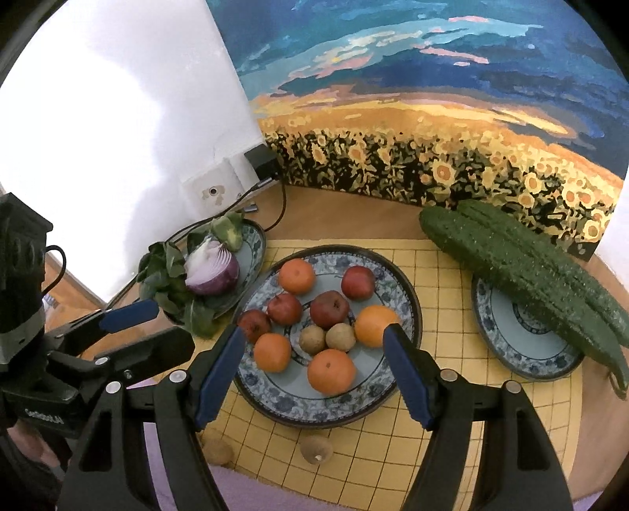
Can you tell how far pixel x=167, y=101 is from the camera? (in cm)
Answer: 25.5
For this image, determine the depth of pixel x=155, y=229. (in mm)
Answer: 374
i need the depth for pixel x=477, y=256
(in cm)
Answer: 15.9
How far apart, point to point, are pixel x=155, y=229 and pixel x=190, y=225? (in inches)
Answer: 3.0
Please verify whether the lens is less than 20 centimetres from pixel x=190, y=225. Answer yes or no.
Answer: no
